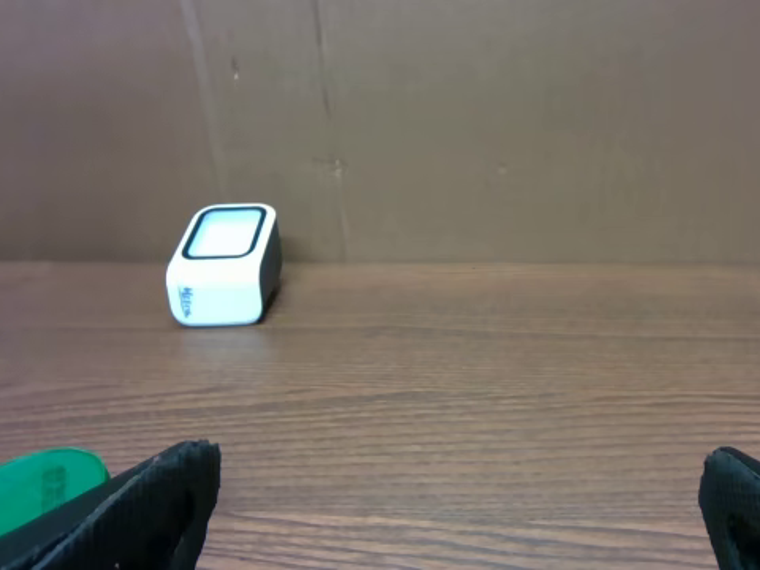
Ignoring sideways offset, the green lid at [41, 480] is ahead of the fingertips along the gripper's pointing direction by 10 cm.
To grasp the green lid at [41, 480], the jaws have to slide left.
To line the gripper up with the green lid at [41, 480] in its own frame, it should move 18 cm left and 10 cm down.
